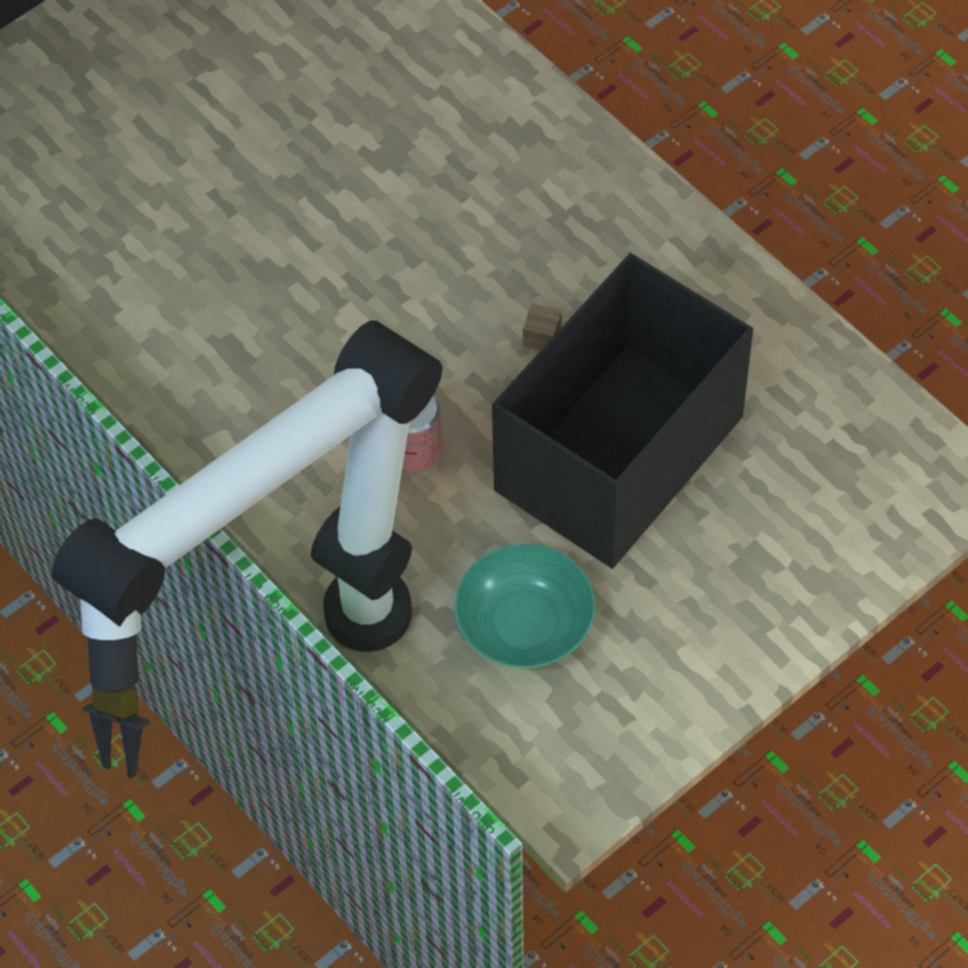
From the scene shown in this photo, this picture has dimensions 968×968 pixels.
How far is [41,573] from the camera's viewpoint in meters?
4.44

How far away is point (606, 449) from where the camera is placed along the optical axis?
3845 millimetres

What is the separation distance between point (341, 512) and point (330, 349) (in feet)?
1.58

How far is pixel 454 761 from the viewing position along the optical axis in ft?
11.86

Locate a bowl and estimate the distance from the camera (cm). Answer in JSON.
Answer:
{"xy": [525, 606], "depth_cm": 372.3}

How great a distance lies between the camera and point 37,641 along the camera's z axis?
4.46 metres

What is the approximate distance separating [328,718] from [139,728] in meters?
0.35

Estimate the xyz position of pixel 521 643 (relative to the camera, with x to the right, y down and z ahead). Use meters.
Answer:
(0.049, 0.209, 3.696)

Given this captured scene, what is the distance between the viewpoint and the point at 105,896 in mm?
4239

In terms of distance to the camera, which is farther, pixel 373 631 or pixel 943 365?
pixel 943 365

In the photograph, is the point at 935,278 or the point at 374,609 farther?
the point at 935,278

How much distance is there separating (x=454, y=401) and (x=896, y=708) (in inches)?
37.60

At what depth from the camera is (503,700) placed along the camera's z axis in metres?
3.66

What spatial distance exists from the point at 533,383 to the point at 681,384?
28.5 cm

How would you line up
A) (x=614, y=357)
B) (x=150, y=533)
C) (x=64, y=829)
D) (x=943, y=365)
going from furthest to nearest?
(x=943, y=365)
(x=64, y=829)
(x=614, y=357)
(x=150, y=533)

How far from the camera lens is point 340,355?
3.31 m

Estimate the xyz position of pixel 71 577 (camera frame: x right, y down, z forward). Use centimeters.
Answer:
(-47.0, 10.6, 320.9)

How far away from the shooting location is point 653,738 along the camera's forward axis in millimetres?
3627
